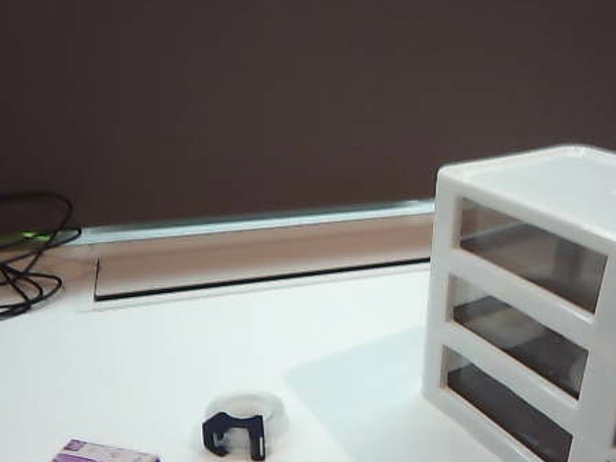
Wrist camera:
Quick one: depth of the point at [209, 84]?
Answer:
24.6 in.
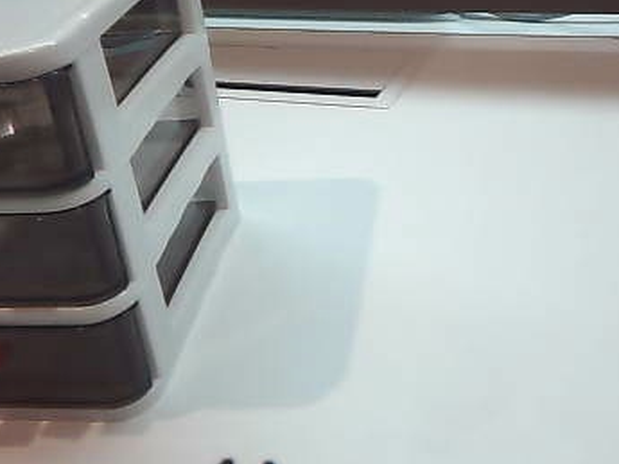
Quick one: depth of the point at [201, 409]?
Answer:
13.3 in.
